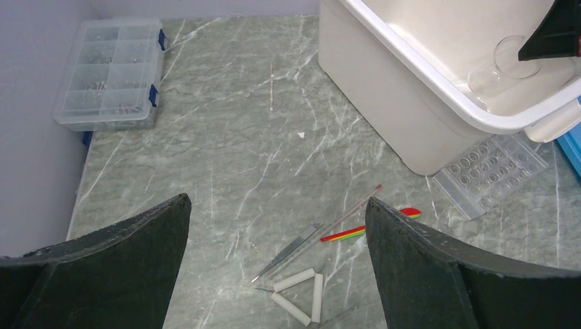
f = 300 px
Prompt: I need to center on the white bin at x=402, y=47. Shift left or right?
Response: right

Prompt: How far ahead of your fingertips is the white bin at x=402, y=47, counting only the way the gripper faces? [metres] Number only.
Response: 0.204

